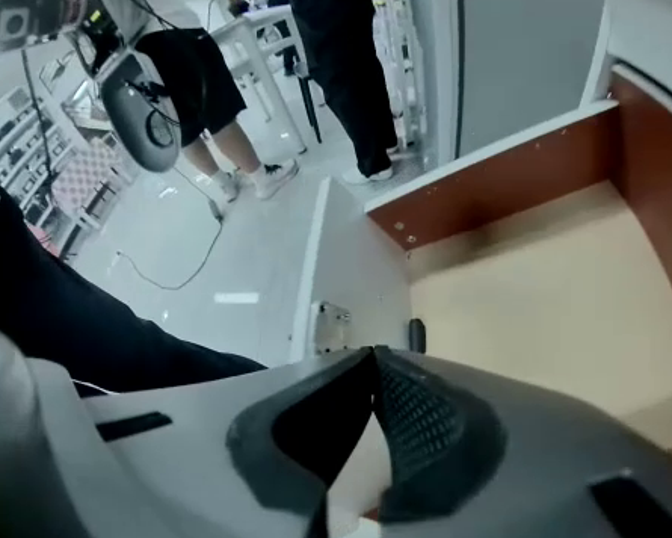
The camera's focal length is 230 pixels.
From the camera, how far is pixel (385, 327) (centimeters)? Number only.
23
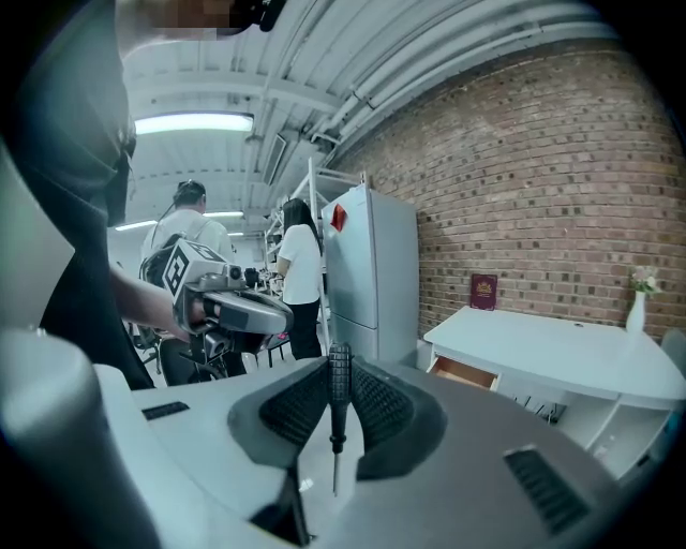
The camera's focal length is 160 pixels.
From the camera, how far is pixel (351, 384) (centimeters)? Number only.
10
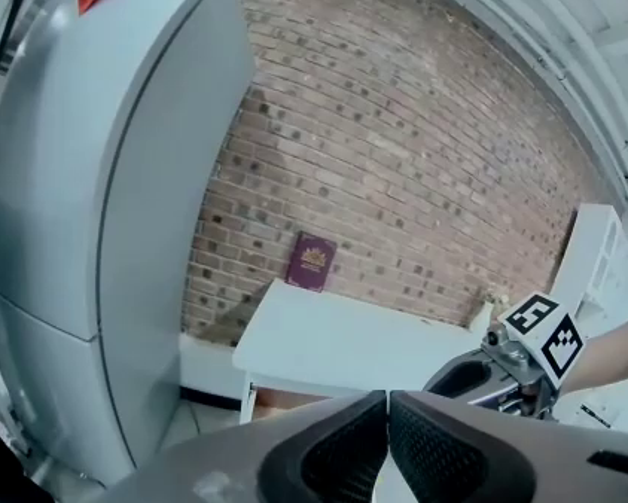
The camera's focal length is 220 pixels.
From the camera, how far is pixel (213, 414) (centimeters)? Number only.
94
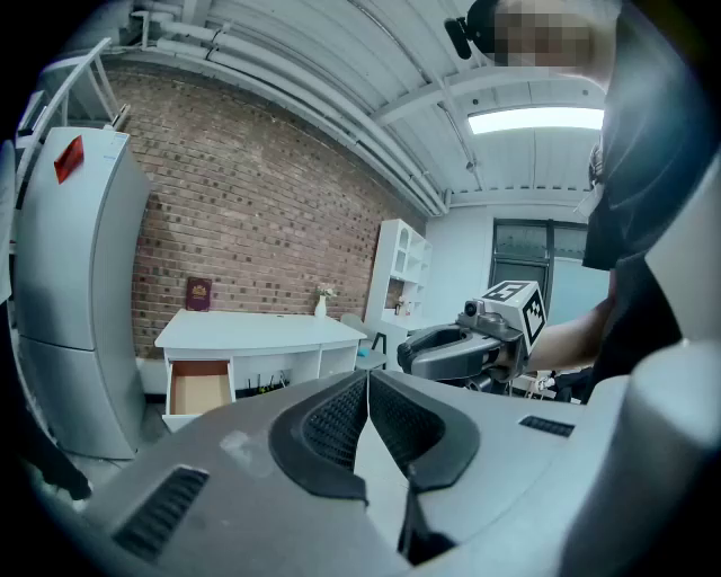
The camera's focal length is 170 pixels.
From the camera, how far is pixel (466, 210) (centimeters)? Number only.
241
